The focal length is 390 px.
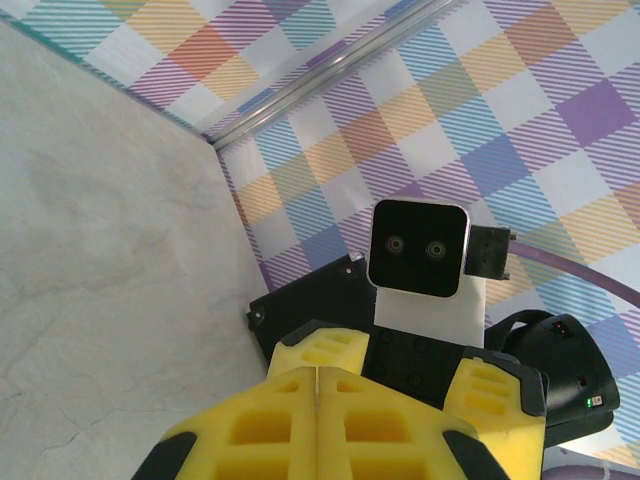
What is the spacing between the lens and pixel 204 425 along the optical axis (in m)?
0.065

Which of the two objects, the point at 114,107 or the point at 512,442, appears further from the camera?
the point at 114,107

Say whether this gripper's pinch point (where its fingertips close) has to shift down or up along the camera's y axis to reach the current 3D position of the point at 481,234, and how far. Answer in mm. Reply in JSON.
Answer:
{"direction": "up", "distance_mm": 38}

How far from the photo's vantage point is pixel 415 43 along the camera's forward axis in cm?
78.3

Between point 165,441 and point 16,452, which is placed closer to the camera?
point 165,441

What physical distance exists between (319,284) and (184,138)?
39.8cm

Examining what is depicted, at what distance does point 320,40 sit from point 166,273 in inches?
21.30

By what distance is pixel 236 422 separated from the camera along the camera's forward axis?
0.069 metres

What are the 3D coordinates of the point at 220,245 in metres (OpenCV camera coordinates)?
(-0.160, 0.007, 0.672)

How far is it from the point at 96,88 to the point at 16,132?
0.196 metres

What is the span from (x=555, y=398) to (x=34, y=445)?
346 millimetres

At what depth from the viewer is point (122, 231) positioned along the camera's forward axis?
0.468 metres

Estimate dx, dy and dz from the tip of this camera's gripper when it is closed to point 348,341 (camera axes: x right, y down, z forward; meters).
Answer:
(0.012, 0.004, 0.059)

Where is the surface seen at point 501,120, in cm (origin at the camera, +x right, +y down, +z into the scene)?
(34.2, -22.1, 71.3)

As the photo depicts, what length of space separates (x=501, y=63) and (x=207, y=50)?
53.3 centimetres

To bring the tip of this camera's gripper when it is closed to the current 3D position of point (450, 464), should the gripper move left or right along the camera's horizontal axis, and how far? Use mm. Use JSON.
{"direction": "right", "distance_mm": 18}

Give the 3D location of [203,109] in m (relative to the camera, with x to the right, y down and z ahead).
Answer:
(-0.226, -0.268, 0.796)

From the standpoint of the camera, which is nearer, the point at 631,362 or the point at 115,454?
the point at 115,454

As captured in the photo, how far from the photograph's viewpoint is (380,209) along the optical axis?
18.0cm

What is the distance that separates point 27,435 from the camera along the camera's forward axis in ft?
0.918

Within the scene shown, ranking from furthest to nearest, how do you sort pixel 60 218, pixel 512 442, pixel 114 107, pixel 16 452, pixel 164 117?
pixel 164 117
pixel 114 107
pixel 60 218
pixel 16 452
pixel 512 442

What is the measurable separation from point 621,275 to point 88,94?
2.796 feet

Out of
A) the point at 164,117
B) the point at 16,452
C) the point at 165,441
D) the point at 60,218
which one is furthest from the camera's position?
the point at 164,117

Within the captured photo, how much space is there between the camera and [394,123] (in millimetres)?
782

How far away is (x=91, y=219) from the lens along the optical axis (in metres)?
0.432

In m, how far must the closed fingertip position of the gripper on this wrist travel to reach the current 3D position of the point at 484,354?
0.091

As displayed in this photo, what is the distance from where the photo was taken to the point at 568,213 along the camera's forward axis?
66.1 cm
